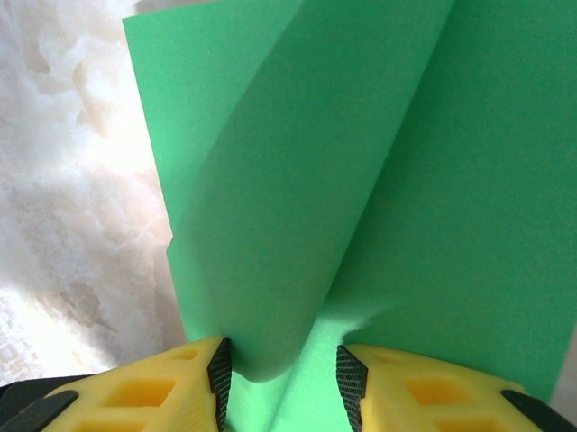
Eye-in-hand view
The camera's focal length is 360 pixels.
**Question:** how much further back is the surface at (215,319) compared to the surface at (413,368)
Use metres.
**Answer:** 0.030 meters.

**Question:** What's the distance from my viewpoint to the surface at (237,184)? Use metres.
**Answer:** 0.082 meters.

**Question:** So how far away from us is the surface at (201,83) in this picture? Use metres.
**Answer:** 0.079 meters.

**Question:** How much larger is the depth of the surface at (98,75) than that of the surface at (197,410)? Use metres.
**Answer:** 0.031 meters.

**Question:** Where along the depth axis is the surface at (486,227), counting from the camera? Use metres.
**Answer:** 0.062 meters.

